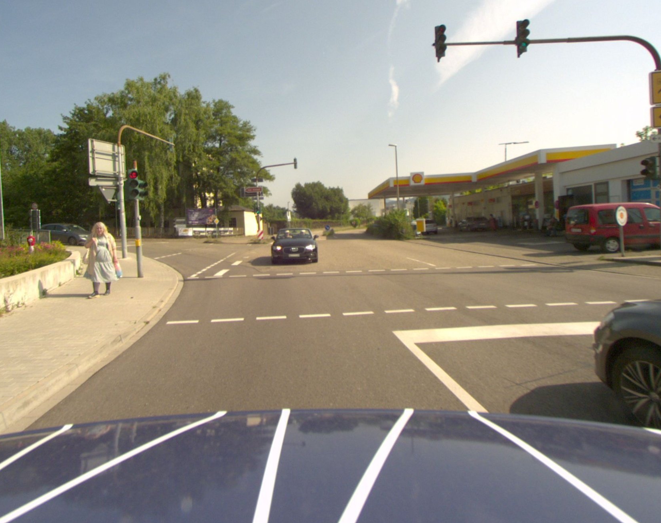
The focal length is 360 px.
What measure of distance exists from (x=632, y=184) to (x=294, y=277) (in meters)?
18.3

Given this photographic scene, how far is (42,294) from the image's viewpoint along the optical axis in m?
7.48

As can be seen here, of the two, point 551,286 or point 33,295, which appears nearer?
point 33,295

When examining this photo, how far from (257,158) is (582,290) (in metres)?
35.6

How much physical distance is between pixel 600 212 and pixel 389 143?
2065 centimetres

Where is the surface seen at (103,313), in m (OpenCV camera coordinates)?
(-4.34, 1.00, 6.52)

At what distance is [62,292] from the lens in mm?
8517

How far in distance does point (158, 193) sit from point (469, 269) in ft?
107

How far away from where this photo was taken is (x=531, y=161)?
81.0 ft

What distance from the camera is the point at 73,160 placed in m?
36.6

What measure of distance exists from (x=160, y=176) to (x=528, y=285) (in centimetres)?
2839

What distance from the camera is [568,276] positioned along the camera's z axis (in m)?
10.3

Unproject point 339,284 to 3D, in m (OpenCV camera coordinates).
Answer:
(0.15, 0.56, 9.50)

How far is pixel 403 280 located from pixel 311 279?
2483 millimetres

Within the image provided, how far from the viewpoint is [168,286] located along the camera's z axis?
972 cm

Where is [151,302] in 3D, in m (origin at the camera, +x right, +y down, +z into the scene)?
(-3.97, 0.89, 7.65)

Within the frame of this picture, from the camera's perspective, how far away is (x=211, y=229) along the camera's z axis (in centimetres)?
3739

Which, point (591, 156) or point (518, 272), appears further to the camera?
point (591, 156)

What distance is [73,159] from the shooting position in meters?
35.6

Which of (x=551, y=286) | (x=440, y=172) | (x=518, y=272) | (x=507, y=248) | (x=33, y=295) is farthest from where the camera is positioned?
(x=440, y=172)

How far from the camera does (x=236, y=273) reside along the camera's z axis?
485 inches

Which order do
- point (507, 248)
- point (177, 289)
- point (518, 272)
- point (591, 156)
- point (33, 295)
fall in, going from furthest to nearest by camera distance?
point (591, 156)
point (507, 248)
point (518, 272)
point (177, 289)
point (33, 295)

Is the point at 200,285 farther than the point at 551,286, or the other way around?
the point at 200,285
